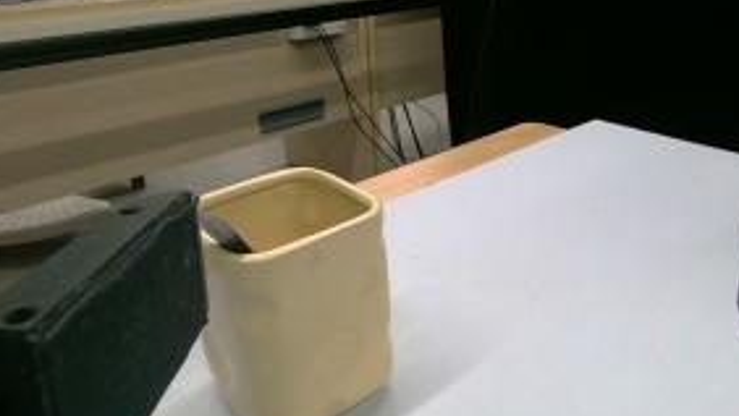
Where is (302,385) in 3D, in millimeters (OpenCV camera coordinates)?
(-30, 81, 266)

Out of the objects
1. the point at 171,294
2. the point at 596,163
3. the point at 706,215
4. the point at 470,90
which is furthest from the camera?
the point at 470,90

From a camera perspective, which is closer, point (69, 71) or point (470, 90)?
point (69, 71)

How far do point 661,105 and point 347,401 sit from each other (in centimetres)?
126.7

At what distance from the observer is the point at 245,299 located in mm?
241

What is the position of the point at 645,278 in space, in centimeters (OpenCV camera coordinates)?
(19.3, 4.9, 38.6)

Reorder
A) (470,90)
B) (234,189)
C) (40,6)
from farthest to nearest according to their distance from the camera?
(470,90)
(40,6)
(234,189)

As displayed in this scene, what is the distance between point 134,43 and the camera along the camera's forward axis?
3.382ft

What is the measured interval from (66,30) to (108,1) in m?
0.145

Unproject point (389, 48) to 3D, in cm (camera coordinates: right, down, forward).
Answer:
(6.5, -50.4, 176.0)

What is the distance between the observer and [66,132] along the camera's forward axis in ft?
4.340

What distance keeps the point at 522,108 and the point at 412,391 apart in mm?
1479

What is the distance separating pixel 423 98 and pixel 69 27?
3.604 ft

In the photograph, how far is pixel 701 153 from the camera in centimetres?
58.7

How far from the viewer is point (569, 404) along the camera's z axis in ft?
0.957

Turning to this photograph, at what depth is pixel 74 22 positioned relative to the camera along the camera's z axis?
1187 millimetres

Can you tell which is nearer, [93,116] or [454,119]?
[93,116]

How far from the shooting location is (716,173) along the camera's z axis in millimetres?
537

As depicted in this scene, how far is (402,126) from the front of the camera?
1.990 meters

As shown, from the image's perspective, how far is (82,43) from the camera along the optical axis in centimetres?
99.0

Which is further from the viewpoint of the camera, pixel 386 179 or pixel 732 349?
pixel 386 179

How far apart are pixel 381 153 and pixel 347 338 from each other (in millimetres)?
1653

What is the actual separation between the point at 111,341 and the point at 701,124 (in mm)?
1387
